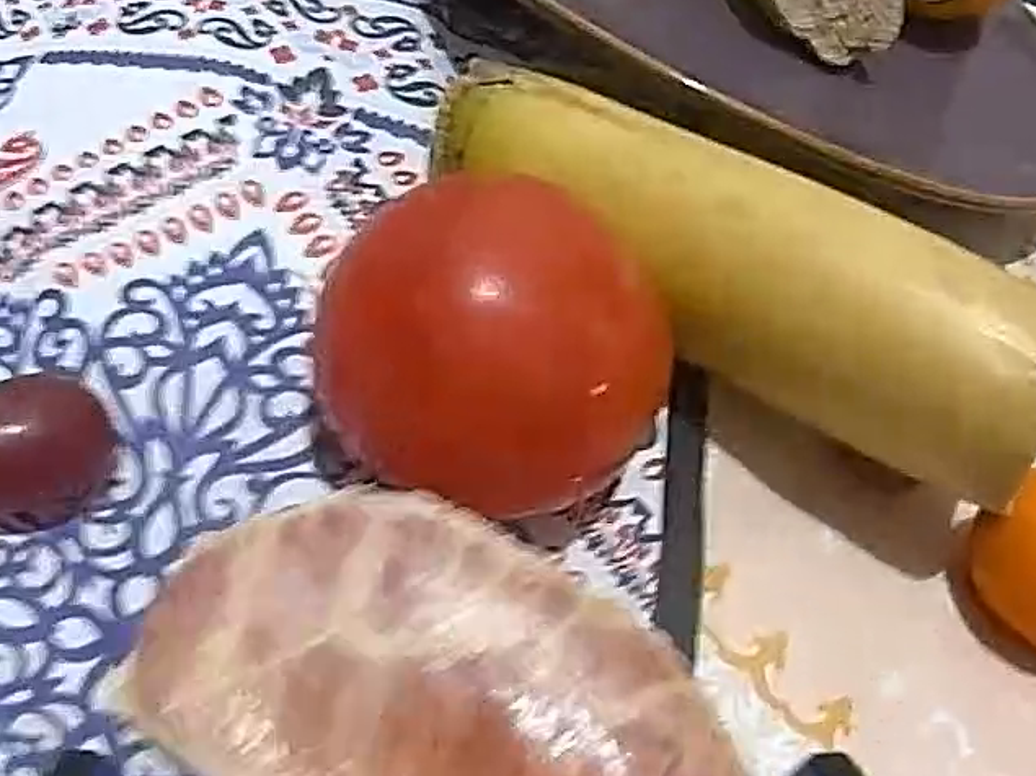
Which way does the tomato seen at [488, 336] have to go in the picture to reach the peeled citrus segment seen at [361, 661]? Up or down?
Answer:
down
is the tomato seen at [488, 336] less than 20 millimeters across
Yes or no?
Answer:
no
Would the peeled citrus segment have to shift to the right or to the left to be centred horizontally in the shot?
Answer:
right
